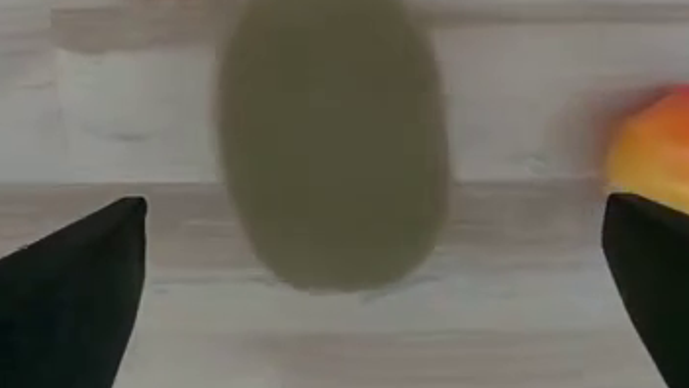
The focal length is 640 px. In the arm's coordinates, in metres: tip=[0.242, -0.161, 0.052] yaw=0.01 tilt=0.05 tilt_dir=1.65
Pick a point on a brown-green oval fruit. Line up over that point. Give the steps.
Brown-green oval fruit: pixel (333, 130)
Spot straight below the gripper: (355, 115)
Error right in the image ~ -0.005 m
Error up in the image ~ -0.004 m
Image right, in the arm's axes = (cos(yaw), sin(yaw)) = (cos(0.01), sin(0.01)) = (1.000, 0.010)
Image up, in the arm's axes = (-sin(yaw), cos(yaw)) = (-0.010, 1.000)
Move = error right * image right + error up * image up = -0.005 * (1.000, 0.010) + (-0.004) * (-0.010, 1.000) = (-0.005, -0.004) m
Target = tip + move = (0.242, -0.161) + (-0.005, -0.004) = (0.237, -0.165) m
Distance to move = sqrt((-0.005)**2 + (-0.004)**2) = 0.006 m
Lined up to begin with (within 0.02 m)? 0.006 < 0.02, so yes
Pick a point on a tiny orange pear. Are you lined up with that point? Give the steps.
Tiny orange pear: pixel (676, 147)
Spot straight below the gripper: (355, 115)
Error right in the image ~ 0.074 m
Error up in the image ~ -0.002 m
Image right, in the arm's axes = (cos(yaw), sin(yaw)) = (cos(0.01), sin(0.01)) = (1.000, 0.010)
Image up, in the arm's axes = (-sin(yaw), cos(yaw)) = (-0.010, 1.000)
Move = error right * image right + error up * image up = 0.074 * (1.000, 0.010) + (-0.002) * (-0.010, 1.000) = (0.074, -0.001) m
Target = tip + move = (0.242, -0.161) + (0.074, -0.001) = (0.316, -0.162) m
Distance to move = sqrt(0.074**2 + (-0.001)**2) = 0.074 m
Lined up (within 0.02 m)? 0.074 >= 0.02, so no
